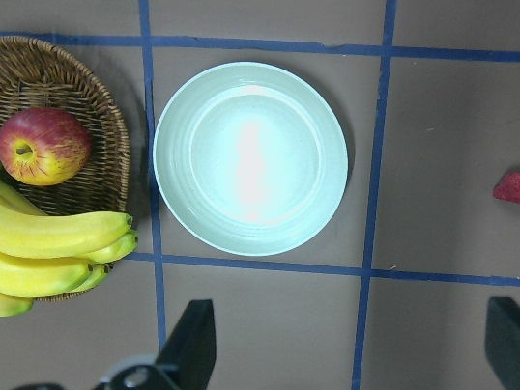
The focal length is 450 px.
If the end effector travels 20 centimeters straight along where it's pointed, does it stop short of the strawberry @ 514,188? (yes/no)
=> Yes.
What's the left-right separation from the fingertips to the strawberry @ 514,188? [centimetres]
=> 17.6 to the right
